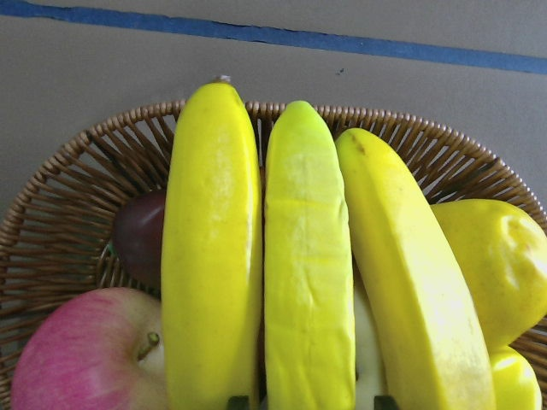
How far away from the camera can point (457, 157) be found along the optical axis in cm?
21.0

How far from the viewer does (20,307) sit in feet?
0.70

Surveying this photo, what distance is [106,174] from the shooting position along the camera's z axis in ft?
0.72

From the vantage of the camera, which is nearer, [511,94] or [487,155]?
[487,155]

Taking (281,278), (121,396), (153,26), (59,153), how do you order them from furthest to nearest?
(153,26) > (59,153) > (121,396) > (281,278)

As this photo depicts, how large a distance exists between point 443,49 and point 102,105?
0.21 m

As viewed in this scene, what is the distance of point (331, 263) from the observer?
0.14 meters

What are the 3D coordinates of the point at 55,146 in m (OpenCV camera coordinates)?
(-0.136, -0.035, 0.244)

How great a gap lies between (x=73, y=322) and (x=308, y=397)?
11.4 cm

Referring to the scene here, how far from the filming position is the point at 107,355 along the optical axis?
16.9cm

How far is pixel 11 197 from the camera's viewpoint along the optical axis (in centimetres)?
24.4

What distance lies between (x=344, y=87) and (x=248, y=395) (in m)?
0.18

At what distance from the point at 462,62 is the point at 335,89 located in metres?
0.08

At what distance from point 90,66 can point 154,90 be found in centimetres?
4.2

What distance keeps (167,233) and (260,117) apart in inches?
3.24

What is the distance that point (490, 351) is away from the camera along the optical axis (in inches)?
7.46

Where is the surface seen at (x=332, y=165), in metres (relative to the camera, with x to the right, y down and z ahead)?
(0.022, -0.014, 0.147)

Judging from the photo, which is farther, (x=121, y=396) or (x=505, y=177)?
(x=505, y=177)

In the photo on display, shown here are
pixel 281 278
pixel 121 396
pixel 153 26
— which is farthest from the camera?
pixel 153 26

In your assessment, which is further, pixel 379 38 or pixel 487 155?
pixel 379 38

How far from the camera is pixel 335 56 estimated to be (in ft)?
0.81

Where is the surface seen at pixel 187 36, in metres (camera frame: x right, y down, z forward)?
(-0.053, -0.103, 0.243)

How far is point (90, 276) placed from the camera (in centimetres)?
23.9
